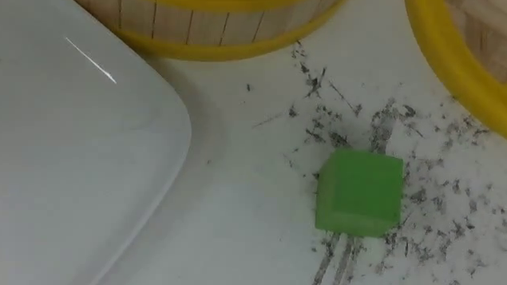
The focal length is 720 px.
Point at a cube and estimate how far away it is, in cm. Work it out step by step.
Position in the image: (362, 175)
Edge pixels: (317, 189), (402, 197)
Span in pixels = sqrt((402 - 317)^2 + (197 - 189)^2) = 85 px
Real span ≈ 4.3 cm
Depth = focal length * real span / span in pixels = 720 * 4.3 / 85 = 36.4 cm
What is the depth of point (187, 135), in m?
0.357
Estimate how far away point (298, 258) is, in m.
0.378
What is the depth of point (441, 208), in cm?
40.0
